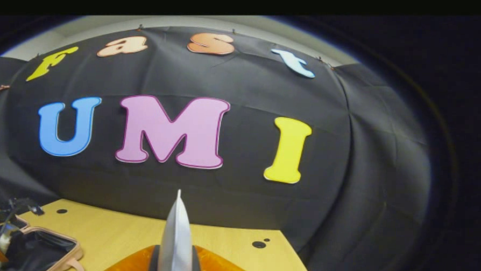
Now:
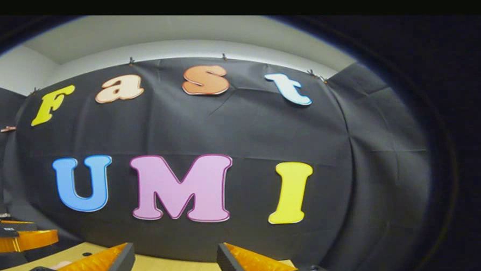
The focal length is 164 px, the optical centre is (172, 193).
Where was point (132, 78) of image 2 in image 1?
[138, 39]
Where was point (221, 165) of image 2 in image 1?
[219, 108]
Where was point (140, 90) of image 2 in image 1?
[144, 46]
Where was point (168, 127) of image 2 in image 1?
[166, 71]
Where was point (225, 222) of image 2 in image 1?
[217, 170]
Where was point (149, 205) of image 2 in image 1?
[134, 145]
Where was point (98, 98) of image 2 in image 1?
[99, 53]
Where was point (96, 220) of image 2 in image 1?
[74, 168]
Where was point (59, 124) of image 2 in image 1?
[55, 75]
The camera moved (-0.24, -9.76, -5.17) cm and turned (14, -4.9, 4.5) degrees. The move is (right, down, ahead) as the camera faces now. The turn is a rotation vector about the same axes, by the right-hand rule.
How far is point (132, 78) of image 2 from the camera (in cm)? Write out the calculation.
In image 1: (138, 39)
Lens distortion: too large to triangulate
Estimated depth ≈ 56.1 cm
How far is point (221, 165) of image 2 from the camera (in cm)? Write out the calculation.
In image 1: (219, 108)
Lens distortion: too large to triangulate
Estimated depth ≈ 57.1 cm
